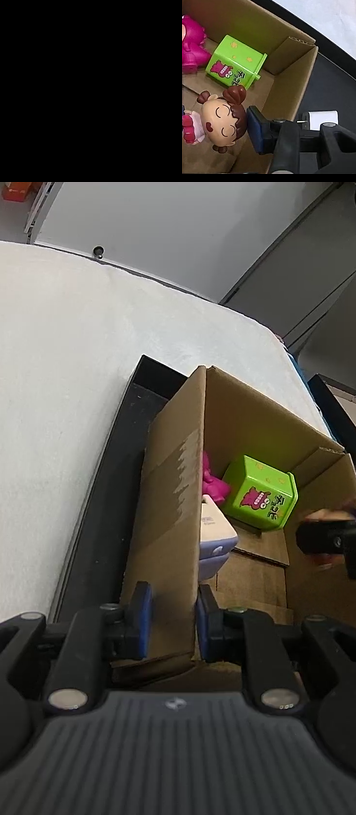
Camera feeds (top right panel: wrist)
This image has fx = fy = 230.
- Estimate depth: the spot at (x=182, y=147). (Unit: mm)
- 237 mm
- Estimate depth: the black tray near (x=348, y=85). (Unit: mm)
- 360 mm
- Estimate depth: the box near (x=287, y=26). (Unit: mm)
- 218 mm
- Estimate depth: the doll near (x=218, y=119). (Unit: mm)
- 123 mm
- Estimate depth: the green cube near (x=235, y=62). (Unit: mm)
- 233 mm
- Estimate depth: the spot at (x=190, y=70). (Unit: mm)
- 243 mm
